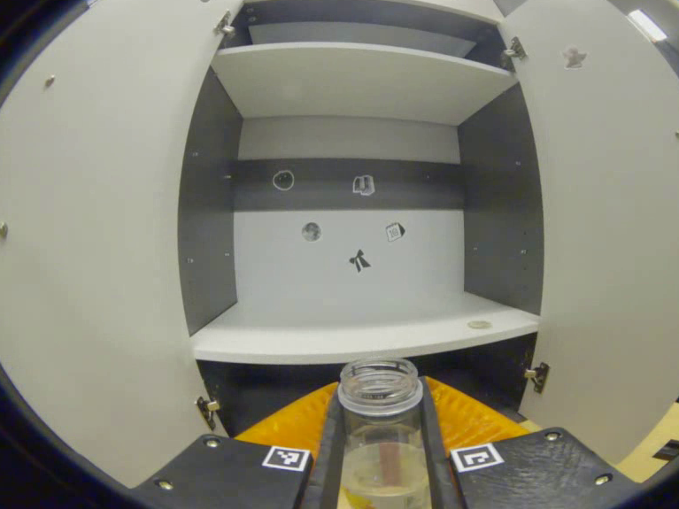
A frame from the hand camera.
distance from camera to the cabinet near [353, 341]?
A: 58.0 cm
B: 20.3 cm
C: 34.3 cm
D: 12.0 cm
C
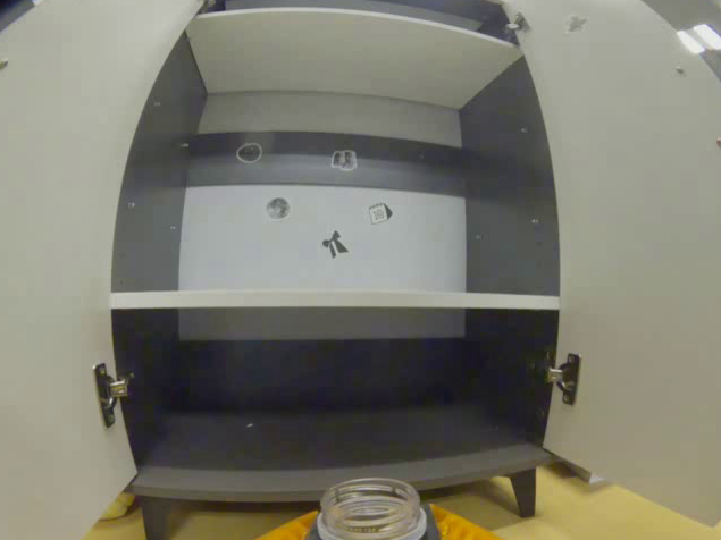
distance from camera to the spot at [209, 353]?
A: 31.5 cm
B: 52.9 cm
B
